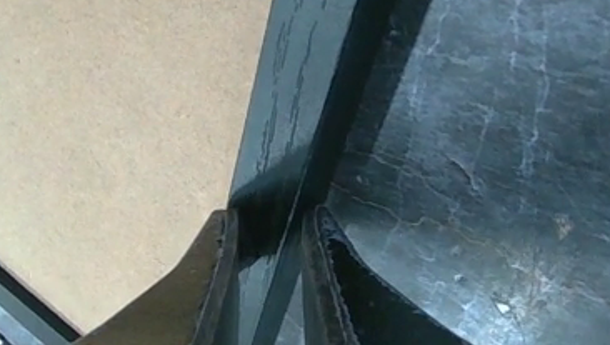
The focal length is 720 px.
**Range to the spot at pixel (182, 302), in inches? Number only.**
3.6

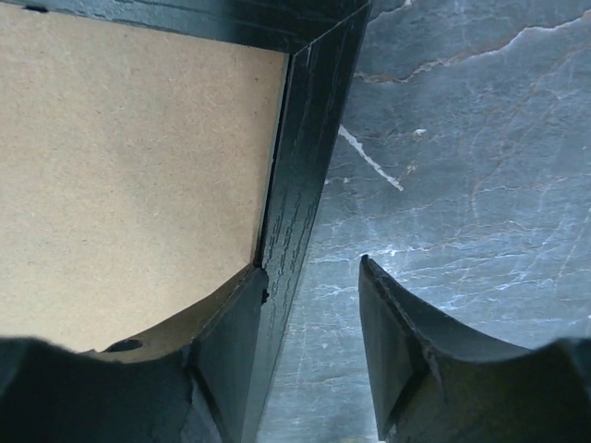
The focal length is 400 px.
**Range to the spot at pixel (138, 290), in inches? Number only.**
6.4

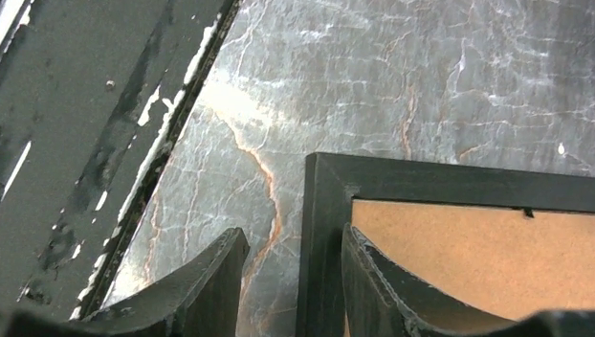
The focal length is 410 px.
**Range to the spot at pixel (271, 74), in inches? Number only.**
6.5

